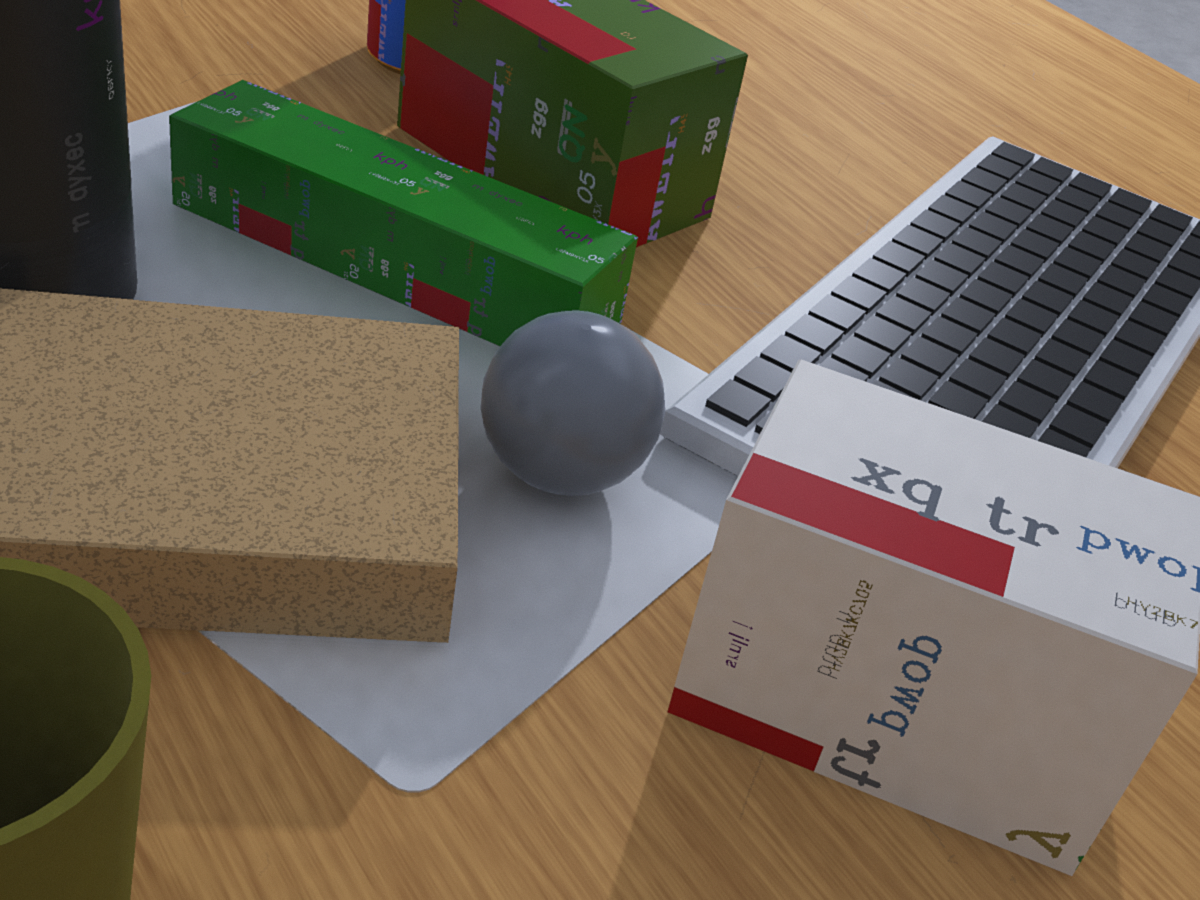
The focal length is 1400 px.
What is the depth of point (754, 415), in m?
0.463
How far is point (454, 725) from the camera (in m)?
0.365
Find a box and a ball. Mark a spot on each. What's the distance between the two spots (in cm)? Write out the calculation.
Box: at (945, 615), depth ≈ 32.6 cm
Ball: at (573, 403), depth ≈ 40.4 cm
Offset in the image plane ≈ 10.2 cm
Depth offset = 40.4 - 32.6 = 7.8 cm
Straight-line distance = √(offset in the image plane² + depth offset²) = √(10.2² + 7.8²) = 12.8 cm
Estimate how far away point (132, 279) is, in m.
0.483
